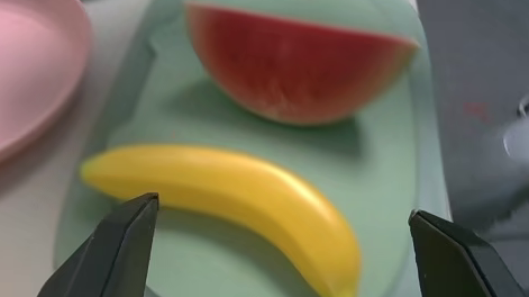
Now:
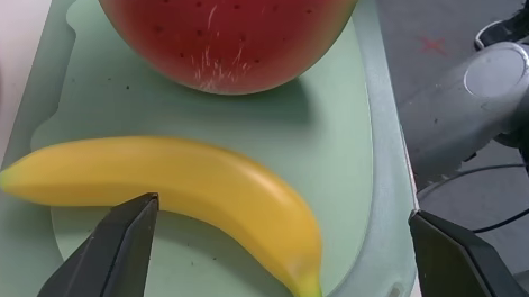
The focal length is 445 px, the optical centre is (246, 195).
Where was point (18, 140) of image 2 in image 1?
[96, 139]
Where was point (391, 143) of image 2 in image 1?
[432, 185]
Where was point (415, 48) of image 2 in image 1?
[456, 109]
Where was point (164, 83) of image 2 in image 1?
[230, 106]
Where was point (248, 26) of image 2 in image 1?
[315, 64]
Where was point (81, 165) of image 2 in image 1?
[154, 166]
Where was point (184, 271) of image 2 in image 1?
[231, 274]
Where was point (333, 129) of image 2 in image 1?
[379, 166]
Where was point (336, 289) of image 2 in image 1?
out of view
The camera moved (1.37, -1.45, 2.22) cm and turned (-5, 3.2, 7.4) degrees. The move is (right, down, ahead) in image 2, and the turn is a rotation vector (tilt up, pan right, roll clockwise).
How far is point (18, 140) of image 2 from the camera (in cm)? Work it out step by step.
Match in image 1: (96, 139)
Lens distortion: small
With the camera's turn undone = (96, 139) rotated by (5, -3.2, -7.4) degrees = (57, 120)
Shift in x = 57 - 18 = 39 px
Pixels from centre = 57 - 246 = -189 px
Depth = (focal length * move right - pixels from centre * move ahead) / shift = (445 * 1.37 - (-189) * 2.22) / 39 = (609.65 - (-419.58)) / 39 = 1029.23 / 39 = 26.4 cm
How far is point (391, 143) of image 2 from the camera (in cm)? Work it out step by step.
Match in image 1: (432, 185)
Lens distortion: small
With the camera's turn undone = (432, 185) rotated by (5, -3.2, -7.4) degrees = (400, 125)
Shift in y = 125 - 143 = -18 px
Pixels from centre = 125 - 195 = -70 px
Depth = (focal length * move down - pixels from centre * move ahead) / shift = (445 * (-1.45) - (-70) * 2.22) / (-18) = (-645.25 - (-155.4)) / (-18) = -489.85 / (-18) = 27.2 cm
